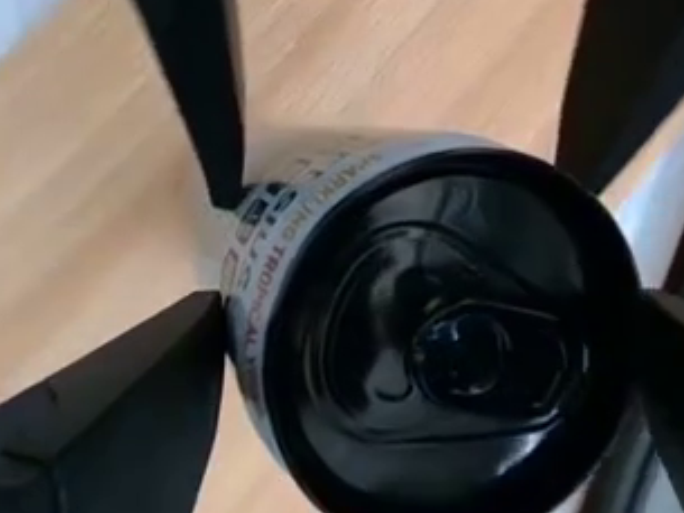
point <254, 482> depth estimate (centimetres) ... 25.6
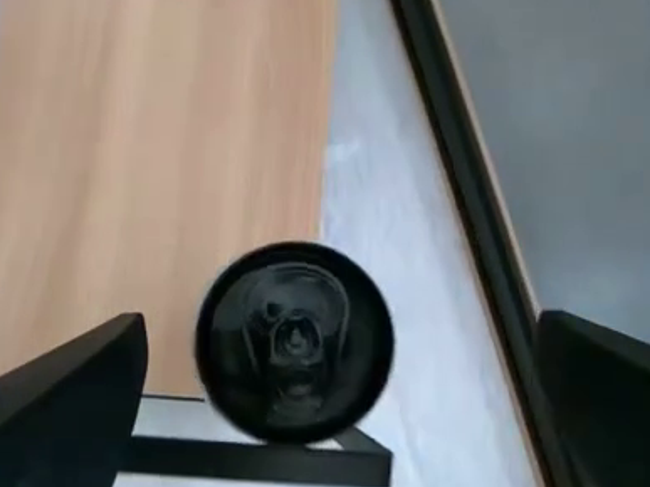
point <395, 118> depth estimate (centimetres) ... 39.4
